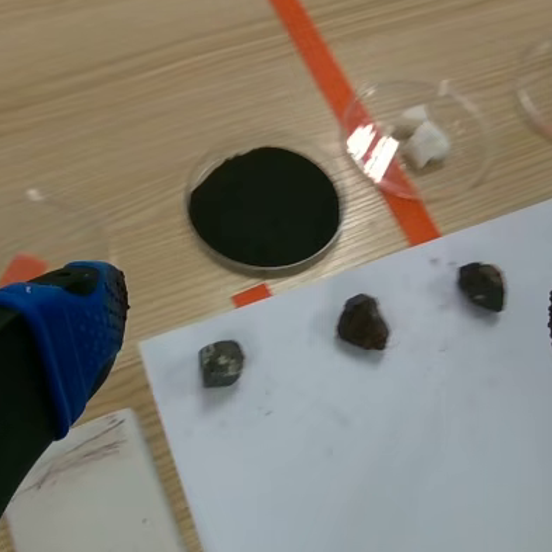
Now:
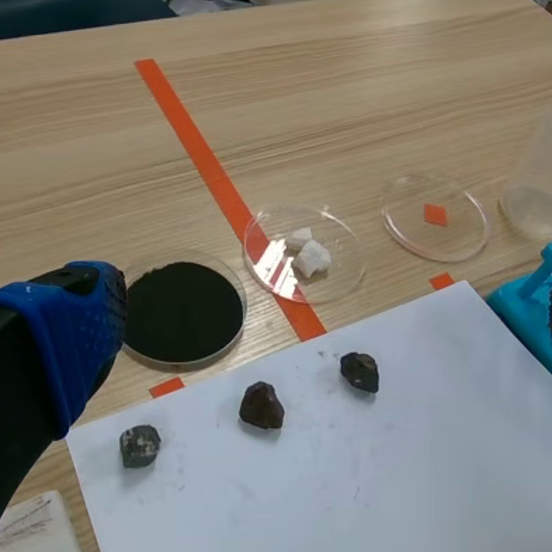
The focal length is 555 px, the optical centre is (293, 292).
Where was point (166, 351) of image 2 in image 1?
[251, 254]
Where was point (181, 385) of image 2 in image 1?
[269, 294]
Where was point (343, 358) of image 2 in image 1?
[462, 269]
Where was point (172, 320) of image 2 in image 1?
[258, 217]
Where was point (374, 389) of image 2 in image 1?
[498, 307]
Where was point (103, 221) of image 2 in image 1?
[178, 96]
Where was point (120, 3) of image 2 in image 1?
out of view
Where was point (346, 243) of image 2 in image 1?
[468, 126]
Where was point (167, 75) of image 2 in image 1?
out of view
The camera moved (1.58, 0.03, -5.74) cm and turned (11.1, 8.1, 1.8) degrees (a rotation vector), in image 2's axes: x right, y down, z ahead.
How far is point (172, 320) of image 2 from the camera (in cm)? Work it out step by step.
Match in image 1: (258, 217)
Lens distortion: small
Corrected for the turn = (258, 217) rotated by (-11.1, -8.1, -1.8) degrees = (178, 327)
Shift in y = 327 - 320 = 7 px, too small to triangulate
Depth ≈ 35.8 cm
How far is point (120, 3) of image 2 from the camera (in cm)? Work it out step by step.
Match in image 1: out of view, so can't triangulate
Depth ≈ 110.7 cm
